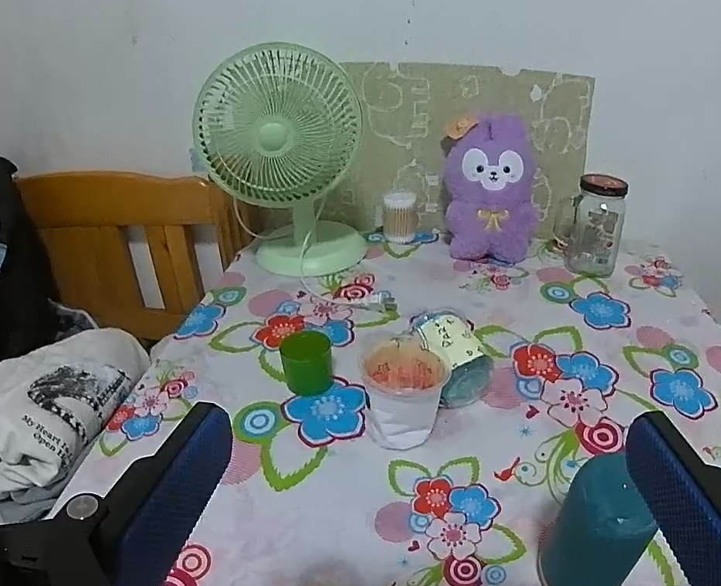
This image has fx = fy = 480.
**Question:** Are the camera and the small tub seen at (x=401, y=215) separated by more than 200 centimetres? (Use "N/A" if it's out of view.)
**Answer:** No

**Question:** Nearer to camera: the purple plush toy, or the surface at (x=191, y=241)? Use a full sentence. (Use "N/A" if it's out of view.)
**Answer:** Of the surface at (x=191, y=241) and the purple plush toy, the one nearer the lens is the purple plush toy.

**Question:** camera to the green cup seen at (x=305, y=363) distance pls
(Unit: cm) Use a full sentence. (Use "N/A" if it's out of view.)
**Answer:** The green cup seen at (x=305, y=363) lies at roughly 44.0 centimetres from the camera.

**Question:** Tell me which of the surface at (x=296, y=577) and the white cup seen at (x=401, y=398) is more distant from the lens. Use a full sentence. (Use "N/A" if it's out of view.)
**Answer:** In terms of distance to the camera, between the surface at (x=296, y=577) and the white cup seen at (x=401, y=398) the larger belongs to the white cup seen at (x=401, y=398).

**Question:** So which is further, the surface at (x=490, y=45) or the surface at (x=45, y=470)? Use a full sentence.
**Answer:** Of the surface at (x=490, y=45) and the surface at (x=45, y=470), the one farther from the camera is the surface at (x=490, y=45).

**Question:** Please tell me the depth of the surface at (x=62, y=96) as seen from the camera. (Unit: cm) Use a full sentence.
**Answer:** The surface at (x=62, y=96) is at a depth of 76.4 centimetres.

